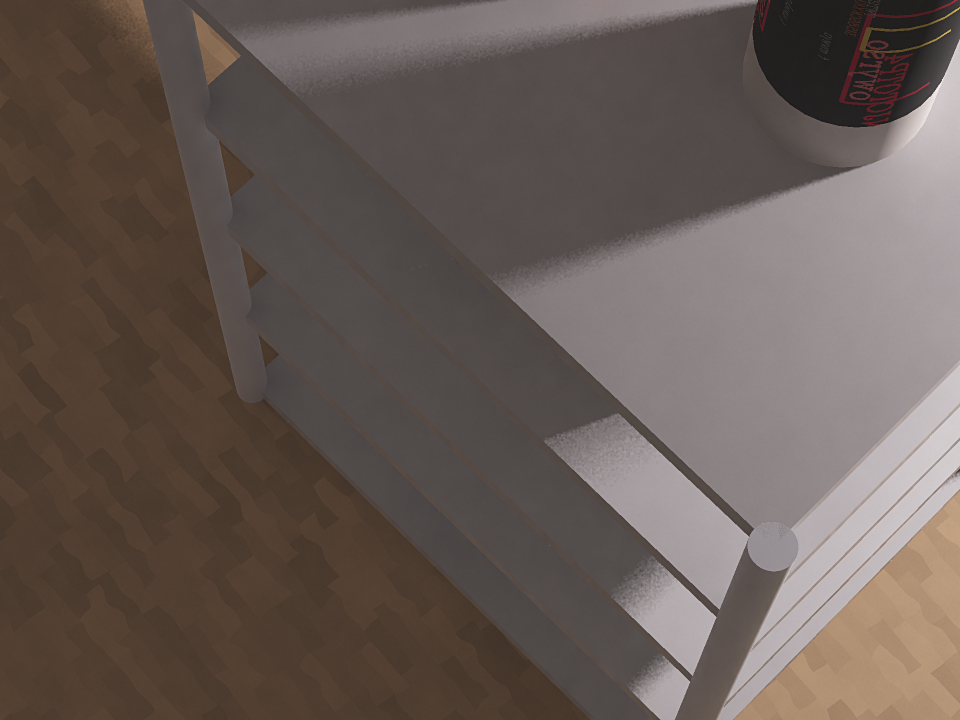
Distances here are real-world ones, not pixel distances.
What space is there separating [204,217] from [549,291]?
1.067ft

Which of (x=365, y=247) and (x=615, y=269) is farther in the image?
(x=365, y=247)

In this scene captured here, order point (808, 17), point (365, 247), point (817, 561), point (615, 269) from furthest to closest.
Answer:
point (817, 561) > point (365, 247) > point (615, 269) > point (808, 17)

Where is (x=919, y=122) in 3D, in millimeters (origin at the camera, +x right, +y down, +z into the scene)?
(170, -92, 1071)

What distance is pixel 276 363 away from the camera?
1.62m

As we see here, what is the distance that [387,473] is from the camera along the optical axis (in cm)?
160.2

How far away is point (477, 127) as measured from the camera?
3.559 ft

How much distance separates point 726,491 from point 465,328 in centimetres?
20.0

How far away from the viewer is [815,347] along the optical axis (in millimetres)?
1058

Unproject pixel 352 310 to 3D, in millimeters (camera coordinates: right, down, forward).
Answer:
(-62, -24, 1347)

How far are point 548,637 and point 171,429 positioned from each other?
0.832ft

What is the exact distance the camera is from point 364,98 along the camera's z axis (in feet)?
3.57

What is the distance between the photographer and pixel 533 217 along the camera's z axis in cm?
107.3

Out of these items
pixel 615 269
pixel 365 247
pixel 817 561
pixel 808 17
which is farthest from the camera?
pixel 817 561

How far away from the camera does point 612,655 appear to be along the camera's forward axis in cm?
143.2

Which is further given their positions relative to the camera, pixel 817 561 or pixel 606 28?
pixel 817 561

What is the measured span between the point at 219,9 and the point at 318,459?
0.56 m

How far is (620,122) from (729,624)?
0.688 ft

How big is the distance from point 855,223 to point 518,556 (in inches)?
16.71

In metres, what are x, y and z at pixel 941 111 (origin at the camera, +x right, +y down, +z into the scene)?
(0.181, -0.098, 1.089)

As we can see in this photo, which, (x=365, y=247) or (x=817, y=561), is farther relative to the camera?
(x=817, y=561)

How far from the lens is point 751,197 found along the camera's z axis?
107.7cm

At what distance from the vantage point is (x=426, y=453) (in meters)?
1.47
